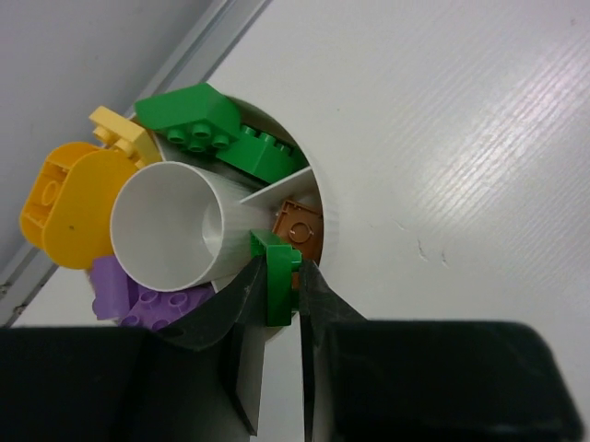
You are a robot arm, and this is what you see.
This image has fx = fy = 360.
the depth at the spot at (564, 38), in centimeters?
approx. 23.4 centimeters
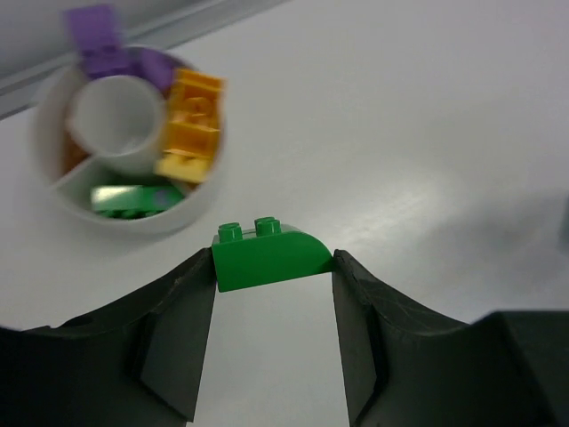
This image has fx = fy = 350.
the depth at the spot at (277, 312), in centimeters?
approx. 34.5 centimeters
